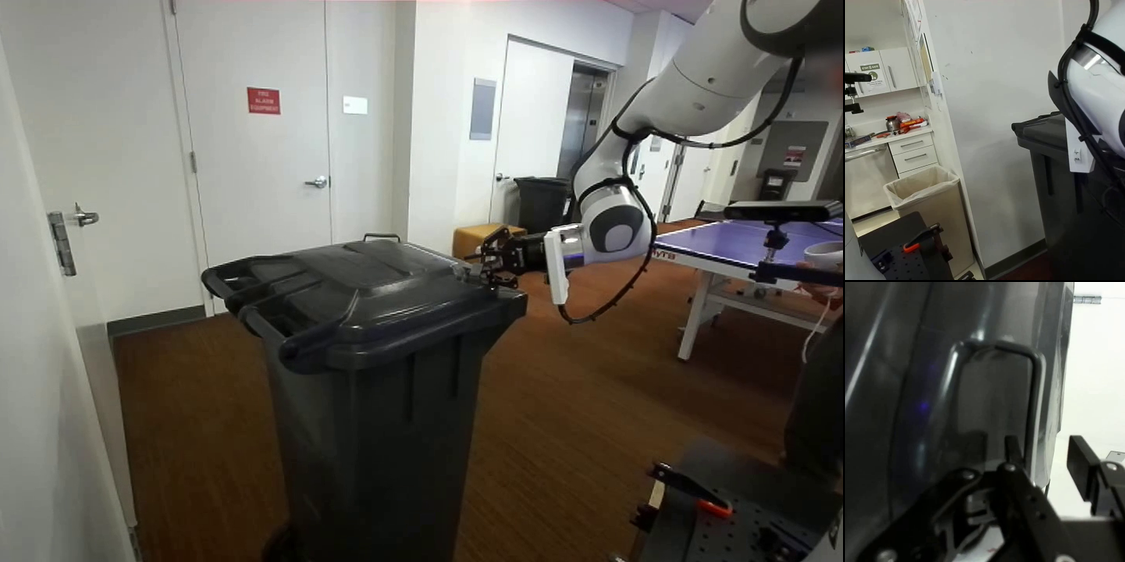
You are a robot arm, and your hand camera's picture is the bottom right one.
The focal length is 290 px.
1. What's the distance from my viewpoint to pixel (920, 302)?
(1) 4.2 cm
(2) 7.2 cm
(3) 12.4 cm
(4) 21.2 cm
(3) 12.4 cm
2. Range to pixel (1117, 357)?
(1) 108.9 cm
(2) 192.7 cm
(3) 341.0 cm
(1) 108.9 cm
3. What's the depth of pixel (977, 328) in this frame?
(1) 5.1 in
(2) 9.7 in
(1) 5.1 in
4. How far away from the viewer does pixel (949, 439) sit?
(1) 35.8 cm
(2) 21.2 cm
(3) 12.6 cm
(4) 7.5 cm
(3) 12.6 cm
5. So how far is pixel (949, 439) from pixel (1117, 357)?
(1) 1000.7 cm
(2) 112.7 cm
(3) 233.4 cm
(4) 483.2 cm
(2) 112.7 cm
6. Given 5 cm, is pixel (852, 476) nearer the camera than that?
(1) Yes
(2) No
(2) No
